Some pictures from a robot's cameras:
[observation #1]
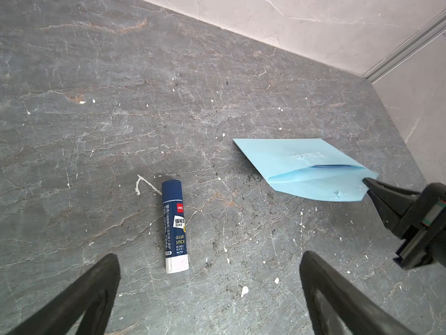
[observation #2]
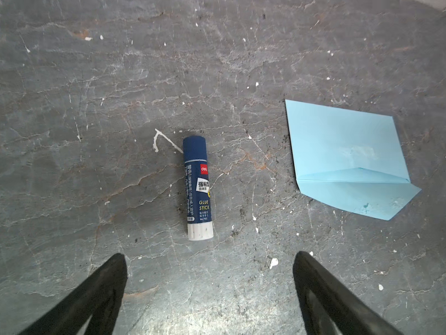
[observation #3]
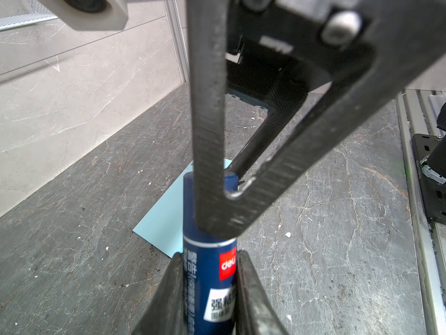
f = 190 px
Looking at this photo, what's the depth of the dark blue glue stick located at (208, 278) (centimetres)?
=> 7.0 cm
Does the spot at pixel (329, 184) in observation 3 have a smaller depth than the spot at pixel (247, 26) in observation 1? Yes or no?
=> Yes
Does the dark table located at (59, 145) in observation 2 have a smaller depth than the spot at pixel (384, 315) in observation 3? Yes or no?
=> Yes
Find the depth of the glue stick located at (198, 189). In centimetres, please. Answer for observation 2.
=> 18.5 cm
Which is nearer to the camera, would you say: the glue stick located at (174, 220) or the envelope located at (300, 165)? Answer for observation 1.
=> The glue stick
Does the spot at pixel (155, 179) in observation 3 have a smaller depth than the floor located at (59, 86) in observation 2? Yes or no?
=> No
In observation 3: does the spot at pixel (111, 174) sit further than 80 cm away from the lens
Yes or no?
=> No
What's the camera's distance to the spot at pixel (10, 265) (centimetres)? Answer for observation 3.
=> 31.0 cm
